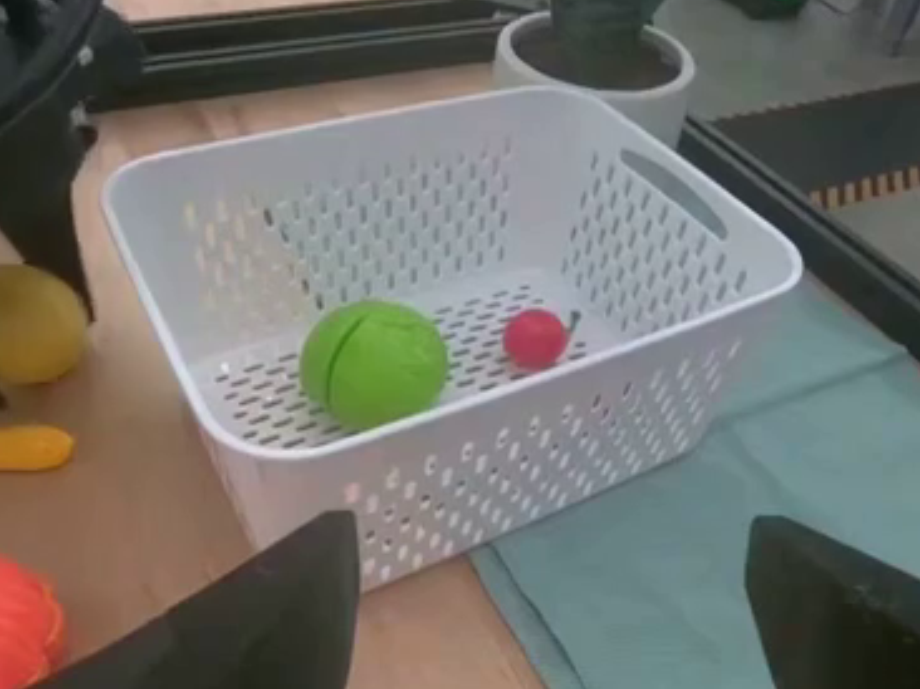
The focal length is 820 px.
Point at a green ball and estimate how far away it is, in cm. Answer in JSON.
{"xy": [373, 363], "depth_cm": 28.4}
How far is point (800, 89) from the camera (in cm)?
265.4
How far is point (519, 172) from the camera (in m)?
0.351
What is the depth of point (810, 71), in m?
2.761
